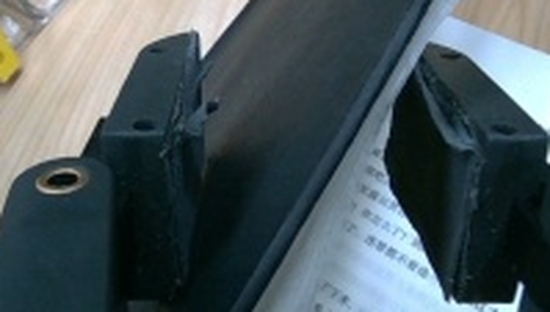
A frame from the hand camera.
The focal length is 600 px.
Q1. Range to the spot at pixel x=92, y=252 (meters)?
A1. 0.06 m from the camera.

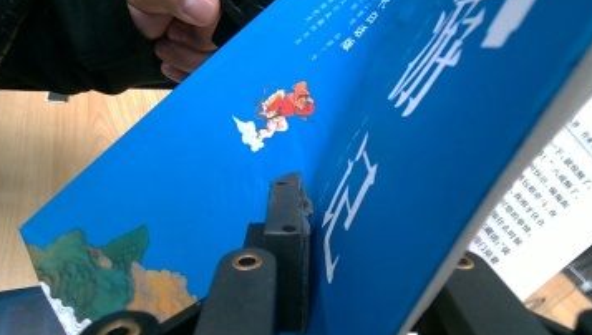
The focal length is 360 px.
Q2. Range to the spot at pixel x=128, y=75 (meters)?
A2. 0.24 m from the camera.

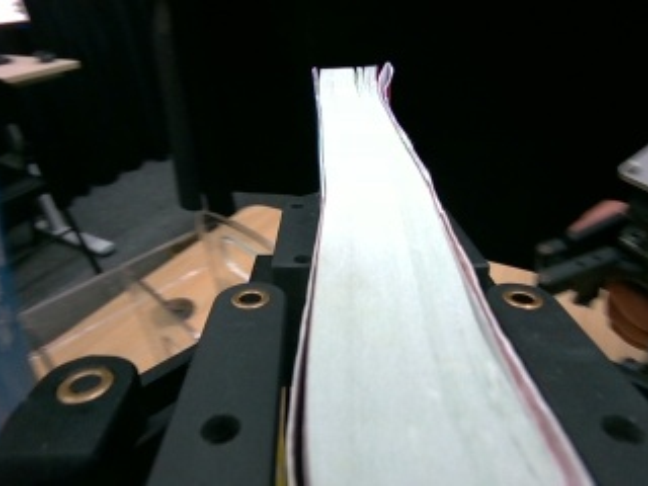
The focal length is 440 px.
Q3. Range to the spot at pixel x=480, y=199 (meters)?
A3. 1.09 m from the camera.

